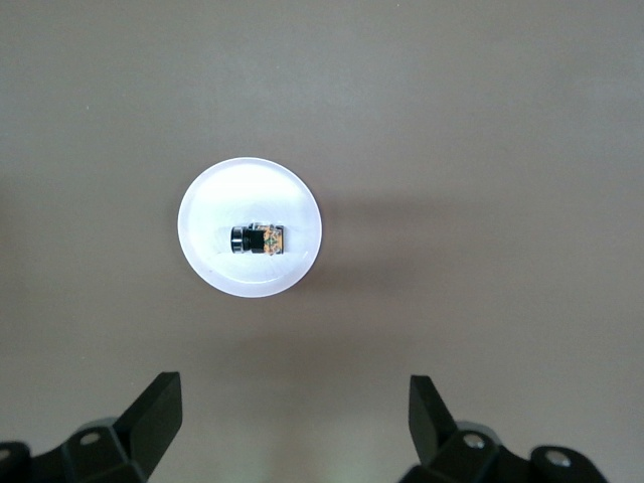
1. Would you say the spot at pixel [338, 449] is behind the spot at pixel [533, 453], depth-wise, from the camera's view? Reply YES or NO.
YES
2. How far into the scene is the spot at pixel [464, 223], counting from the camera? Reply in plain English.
The scene depth at the spot at pixel [464, 223] is 524 mm.
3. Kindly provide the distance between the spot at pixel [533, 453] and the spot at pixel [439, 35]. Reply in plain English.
The spot at pixel [533, 453] and the spot at pixel [439, 35] are 484 mm apart.
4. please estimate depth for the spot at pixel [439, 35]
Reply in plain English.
The scene depth at the spot at pixel [439, 35] is 466 mm.
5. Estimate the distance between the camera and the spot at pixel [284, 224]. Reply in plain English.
The distance from the camera to the spot at pixel [284, 224] is 519 mm.
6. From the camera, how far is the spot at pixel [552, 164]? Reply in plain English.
The range from the camera to the spot at pixel [552, 164] is 507 mm.
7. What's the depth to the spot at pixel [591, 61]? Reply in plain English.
Relative to the camera, the spot at pixel [591, 61] sits at a depth of 477 mm.
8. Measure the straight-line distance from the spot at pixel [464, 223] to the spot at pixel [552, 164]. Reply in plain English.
The actual distance between the spot at pixel [464, 223] and the spot at pixel [552, 164] is close to 137 mm.
